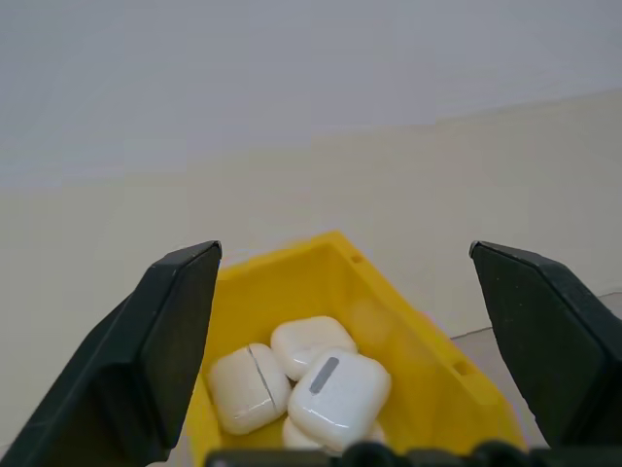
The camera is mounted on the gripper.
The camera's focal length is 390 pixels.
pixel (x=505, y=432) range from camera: 13.7 cm
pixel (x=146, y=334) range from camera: 6.2 cm
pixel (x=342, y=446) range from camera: 17.7 cm
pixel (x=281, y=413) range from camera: 20.2 cm
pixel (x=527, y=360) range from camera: 7.8 cm
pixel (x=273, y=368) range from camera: 21.5 cm
